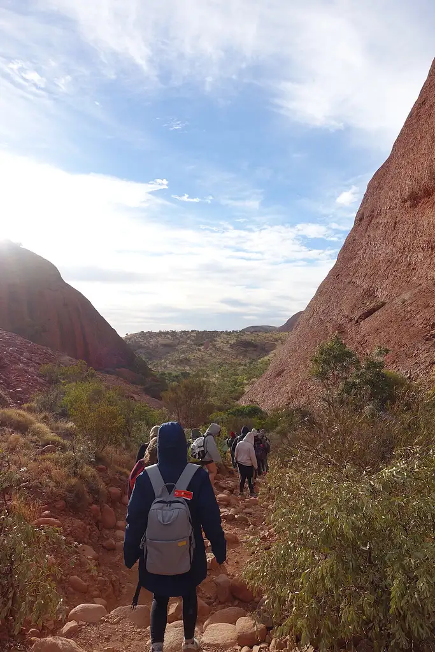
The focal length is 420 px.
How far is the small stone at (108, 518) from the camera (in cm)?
640.2
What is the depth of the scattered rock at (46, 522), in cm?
528.7
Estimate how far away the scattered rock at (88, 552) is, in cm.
531.6
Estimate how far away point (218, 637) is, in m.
3.648
